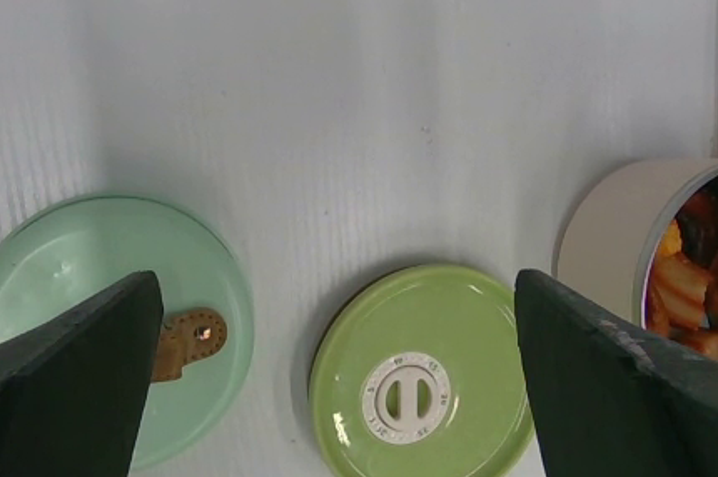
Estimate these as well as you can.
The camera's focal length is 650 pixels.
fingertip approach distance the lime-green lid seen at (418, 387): 0.041 m.
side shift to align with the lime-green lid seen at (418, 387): Right 0.036 m.
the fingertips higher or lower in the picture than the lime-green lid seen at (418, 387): Higher.
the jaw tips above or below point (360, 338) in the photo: Above.
